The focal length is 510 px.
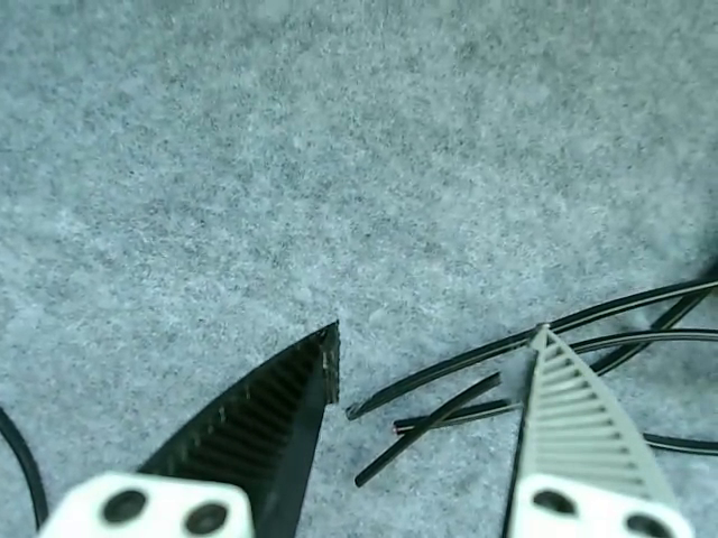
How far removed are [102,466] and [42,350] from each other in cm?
4.2

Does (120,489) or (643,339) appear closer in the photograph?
(120,489)

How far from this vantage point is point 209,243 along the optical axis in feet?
0.499

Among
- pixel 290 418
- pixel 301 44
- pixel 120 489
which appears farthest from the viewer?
pixel 301 44

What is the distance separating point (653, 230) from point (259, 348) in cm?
13.0

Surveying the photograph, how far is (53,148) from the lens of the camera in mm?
145

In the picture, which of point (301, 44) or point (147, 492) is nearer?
point (147, 492)

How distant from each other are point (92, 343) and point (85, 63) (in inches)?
3.20

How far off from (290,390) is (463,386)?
0.263 ft

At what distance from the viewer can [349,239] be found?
154mm

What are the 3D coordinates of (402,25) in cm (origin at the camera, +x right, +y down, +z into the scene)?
(1.2, -7.0, 14.5)

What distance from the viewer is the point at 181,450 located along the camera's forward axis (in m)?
0.081

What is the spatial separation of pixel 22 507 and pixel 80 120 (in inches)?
4.90

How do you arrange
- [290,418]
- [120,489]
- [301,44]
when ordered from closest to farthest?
[120,489] < [290,418] < [301,44]

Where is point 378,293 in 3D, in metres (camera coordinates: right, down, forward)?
(0.006, 0.007, 0.158)

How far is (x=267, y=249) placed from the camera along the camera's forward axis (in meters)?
0.154

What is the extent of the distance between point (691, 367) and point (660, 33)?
10.7 cm

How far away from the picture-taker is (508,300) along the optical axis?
0.530ft

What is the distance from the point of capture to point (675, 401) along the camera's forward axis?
0.564 feet

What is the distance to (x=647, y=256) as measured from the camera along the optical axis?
0.163 meters

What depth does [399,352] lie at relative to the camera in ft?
0.532

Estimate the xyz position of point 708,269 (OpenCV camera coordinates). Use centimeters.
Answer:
(11.3, 0.0, 16.5)

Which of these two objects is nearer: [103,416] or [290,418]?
[290,418]
